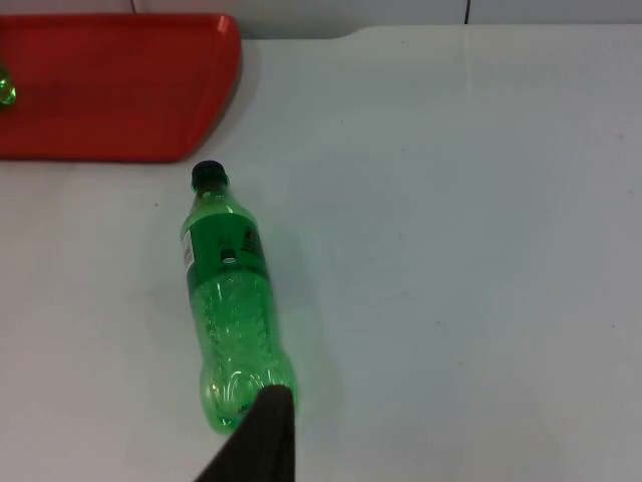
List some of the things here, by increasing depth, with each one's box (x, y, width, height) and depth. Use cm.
green object: [181, 161, 115, 272]; 40.3 cm
red tray: [0, 14, 241, 149]; 67.5 cm

